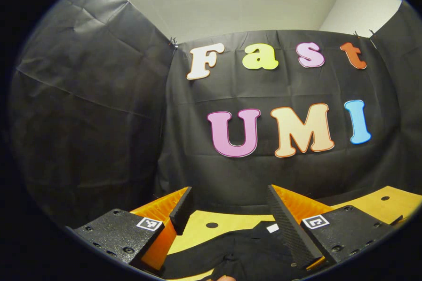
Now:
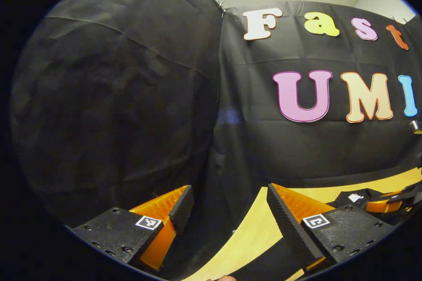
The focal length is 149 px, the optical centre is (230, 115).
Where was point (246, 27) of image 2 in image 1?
[190, 66]
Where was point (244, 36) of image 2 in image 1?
[187, 76]
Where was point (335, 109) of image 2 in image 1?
[264, 145]
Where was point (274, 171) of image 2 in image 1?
[212, 197]
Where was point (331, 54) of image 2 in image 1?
[265, 90]
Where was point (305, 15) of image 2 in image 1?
[245, 48]
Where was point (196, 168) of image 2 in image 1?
[136, 192]
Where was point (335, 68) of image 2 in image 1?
[266, 105]
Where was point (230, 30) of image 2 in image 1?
[179, 68]
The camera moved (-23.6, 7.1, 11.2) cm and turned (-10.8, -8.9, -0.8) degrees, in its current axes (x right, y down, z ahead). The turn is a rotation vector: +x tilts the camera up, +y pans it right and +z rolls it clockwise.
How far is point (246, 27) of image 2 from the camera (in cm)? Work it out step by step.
In image 1: (190, 66)
Lens distortion: too large to triangulate
Depth ≈ 85.6 cm
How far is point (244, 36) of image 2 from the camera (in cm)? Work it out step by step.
In image 1: (187, 76)
Lens distortion: too large to triangulate
Depth ≈ 86.1 cm
